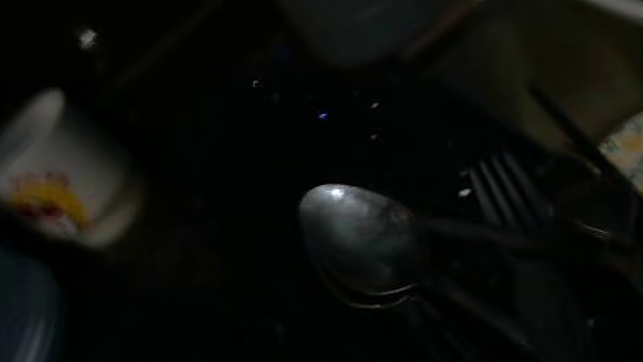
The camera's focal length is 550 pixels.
The maximum extent of the white cup is roughly 11 cm.
The width of the white cup is 7 cm.
Measured from the camera, the white cup is 34 cm away.
